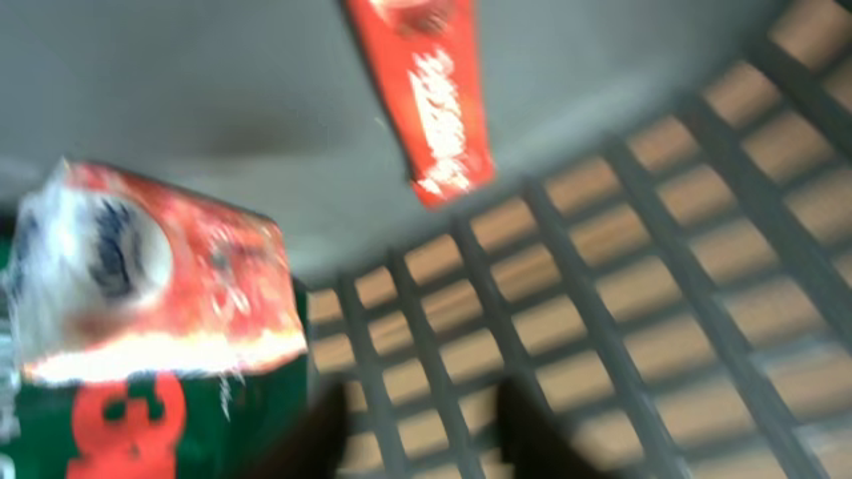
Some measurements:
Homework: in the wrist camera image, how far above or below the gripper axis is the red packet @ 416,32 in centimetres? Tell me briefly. A correction of 7.2cm up.
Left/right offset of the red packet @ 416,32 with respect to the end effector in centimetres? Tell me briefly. Should be 0.2cm to the left.
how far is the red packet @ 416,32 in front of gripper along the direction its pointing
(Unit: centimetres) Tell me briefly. Approx. 4.4cm.
